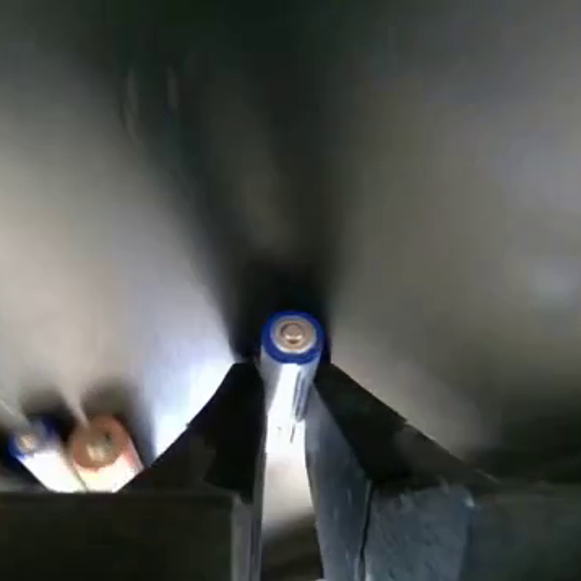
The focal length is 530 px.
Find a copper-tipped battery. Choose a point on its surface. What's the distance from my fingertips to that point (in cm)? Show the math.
Where the fingertips would meet: pixel (268, 385), depth ≈ 10.9 cm
Copper-tipped battery: pixel (103, 448), depth ≈ 11.5 cm
Forward = object depth − fingertip depth = 11.5 − 10.9 = 0.6 cm
Right of the fingertips ≈ -3.6 cm
Down from the fingertips ≈ 1.5 cm
Total distance = √(forward² + right² + down²) = √(0.6² + (-3.6)² + 1.5²) = 3.9 cm
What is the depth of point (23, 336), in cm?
9.3
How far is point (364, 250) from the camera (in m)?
0.081
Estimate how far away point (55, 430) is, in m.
0.118
